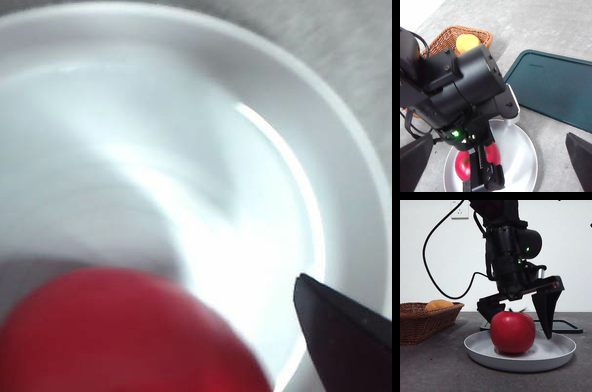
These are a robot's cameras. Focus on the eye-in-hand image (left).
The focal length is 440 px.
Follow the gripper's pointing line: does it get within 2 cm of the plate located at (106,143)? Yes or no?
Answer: No
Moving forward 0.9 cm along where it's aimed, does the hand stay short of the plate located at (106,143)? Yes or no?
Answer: Yes
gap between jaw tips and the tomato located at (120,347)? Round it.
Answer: 2 cm
